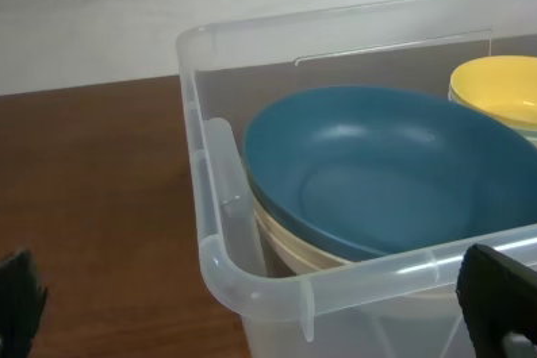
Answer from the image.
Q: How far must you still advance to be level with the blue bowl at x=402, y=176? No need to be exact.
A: Roughly 22 cm
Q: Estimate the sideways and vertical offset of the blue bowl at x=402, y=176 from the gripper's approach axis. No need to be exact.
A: 12 cm right, 12 cm down
